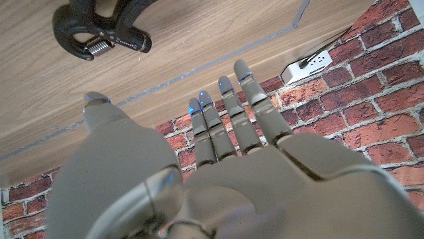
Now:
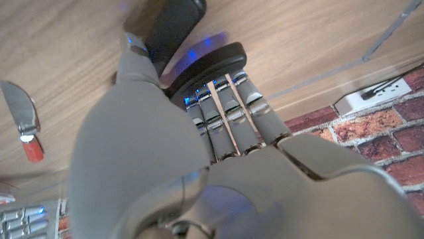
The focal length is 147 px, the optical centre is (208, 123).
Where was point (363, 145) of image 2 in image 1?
[300, 107]
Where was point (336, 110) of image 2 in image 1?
[282, 79]
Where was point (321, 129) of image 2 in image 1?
[270, 96]
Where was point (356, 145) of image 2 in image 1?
[295, 108]
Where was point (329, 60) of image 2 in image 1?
[266, 22]
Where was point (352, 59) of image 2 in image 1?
[285, 24]
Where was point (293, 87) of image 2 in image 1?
[241, 50]
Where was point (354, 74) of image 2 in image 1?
[291, 42]
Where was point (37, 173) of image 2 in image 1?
out of view
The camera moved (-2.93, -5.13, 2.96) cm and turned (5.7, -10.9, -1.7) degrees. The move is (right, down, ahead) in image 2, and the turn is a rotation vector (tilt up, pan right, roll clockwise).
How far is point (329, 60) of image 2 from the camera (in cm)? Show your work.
Same point in image 1: (266, 22)
Lens distortion: small, but non-square pixels can throw off triangulation
Depth: about 24.3 cm
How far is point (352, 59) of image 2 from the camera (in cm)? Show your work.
Same point in image 1: (285, 24)
Lens distortion: small, but non-square pixels can throw off triangulation
Depth: about 25.9 cm
